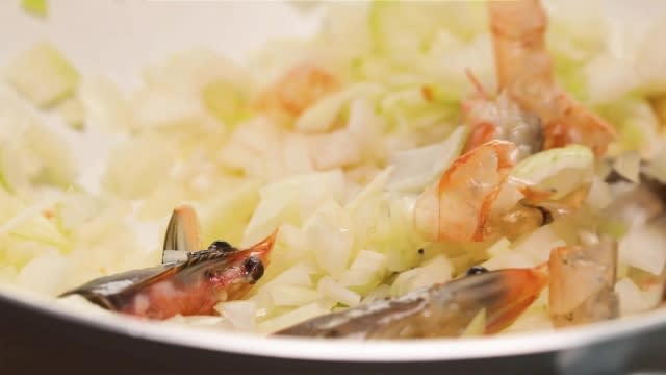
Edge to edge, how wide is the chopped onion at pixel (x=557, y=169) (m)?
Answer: 0.009
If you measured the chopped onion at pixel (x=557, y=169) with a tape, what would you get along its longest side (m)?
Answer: 0.016
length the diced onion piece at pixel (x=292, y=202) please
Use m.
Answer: 0.024
